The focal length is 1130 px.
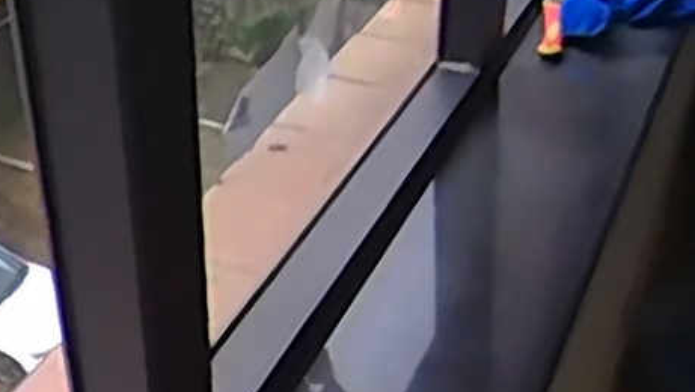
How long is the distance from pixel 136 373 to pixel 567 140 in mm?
754

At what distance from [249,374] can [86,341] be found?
1.758 ft

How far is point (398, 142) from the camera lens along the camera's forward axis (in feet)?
3.351

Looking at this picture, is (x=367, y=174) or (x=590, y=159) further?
(x=590, y=159)

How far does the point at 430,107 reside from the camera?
1.051 m

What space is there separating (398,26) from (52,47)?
0.767 meters

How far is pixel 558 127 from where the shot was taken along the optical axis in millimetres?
1177

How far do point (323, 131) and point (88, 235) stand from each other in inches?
21.21

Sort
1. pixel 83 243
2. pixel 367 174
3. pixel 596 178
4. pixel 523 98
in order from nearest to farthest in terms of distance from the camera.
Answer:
pixel 83 243, pixel 367 174, pixel 523 98, pixel 596 178

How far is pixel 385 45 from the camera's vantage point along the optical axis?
1163mm

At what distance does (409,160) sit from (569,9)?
259mm

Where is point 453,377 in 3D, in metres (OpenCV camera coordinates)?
(0.070, 0.121, 0.750)

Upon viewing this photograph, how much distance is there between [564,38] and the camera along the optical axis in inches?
44.83

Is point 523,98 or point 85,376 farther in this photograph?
point 523,98

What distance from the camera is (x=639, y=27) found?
3.935 feet

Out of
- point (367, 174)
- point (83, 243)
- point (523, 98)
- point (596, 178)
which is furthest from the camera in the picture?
point (596, 178)

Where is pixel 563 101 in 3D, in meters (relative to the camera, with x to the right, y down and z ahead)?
(0.217, -0.095, 1.149)

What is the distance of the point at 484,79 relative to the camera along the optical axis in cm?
108.0

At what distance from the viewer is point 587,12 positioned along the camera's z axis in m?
1.147

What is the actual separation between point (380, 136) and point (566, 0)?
29.5cm

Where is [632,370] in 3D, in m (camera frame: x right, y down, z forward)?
(0.553, 0.338, 2.188)

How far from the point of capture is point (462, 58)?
1053 mm

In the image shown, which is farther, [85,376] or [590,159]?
[590,159]
